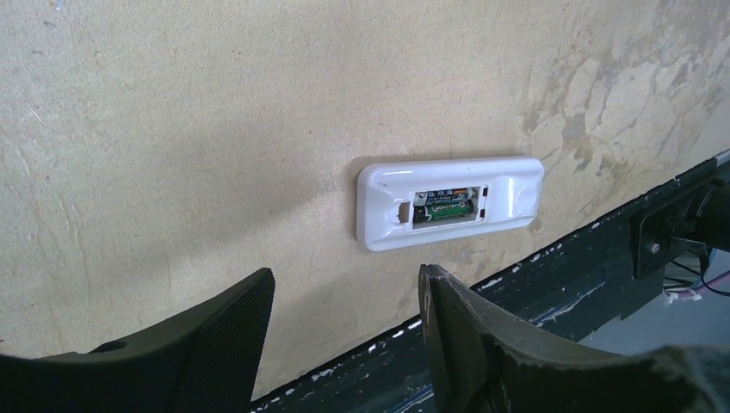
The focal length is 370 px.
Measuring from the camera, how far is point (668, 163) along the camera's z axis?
1.113 feet

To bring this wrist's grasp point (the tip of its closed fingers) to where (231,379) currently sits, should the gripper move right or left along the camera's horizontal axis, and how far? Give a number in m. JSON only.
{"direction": "left", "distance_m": 0.031}

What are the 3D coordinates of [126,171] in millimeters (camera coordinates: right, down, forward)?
(-107, -17, 160)

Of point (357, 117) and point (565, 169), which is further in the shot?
point (565, 169)

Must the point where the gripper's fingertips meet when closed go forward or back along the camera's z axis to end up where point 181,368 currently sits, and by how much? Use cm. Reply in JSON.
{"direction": "back", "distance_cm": 7.3}

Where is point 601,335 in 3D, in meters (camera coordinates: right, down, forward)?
(0.227, 0.124, 0.361)

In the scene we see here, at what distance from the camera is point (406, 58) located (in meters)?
0.200

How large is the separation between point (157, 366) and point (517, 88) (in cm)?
24.2

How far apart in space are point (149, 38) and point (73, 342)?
0.142 metres

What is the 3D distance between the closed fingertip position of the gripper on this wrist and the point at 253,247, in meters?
0.071

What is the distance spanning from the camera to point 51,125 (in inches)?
5.69

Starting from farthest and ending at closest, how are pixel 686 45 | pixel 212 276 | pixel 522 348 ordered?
pixel 686 45, pixel 212 276, pixel 522 348

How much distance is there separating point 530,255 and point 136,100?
27.8cm

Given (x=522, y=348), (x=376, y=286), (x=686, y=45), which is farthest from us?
(x=686, y=45)

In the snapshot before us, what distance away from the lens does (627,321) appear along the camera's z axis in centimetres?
37.4

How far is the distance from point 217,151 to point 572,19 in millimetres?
237

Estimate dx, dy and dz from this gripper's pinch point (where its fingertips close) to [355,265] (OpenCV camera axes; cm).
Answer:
(-0.1, 0.9, 7.6)

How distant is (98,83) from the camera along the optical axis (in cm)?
14.7

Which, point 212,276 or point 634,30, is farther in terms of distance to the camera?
point 634,30

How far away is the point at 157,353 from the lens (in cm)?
7.0

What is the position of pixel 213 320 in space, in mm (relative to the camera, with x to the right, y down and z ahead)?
(-39, 27, 91)

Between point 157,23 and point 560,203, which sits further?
point 560,203

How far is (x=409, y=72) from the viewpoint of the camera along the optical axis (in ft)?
0.666

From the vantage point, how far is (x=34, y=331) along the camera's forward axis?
0.162 m

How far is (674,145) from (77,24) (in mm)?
435

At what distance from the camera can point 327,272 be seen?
0.713 ft

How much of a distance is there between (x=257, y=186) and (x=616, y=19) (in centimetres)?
27.1
